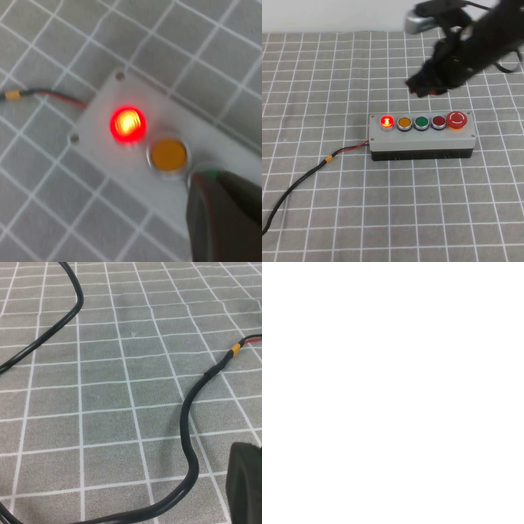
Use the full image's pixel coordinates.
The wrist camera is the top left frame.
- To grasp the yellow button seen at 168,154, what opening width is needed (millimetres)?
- Looks like 24 mm.
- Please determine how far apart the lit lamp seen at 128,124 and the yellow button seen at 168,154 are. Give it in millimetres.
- Around 35 mm.
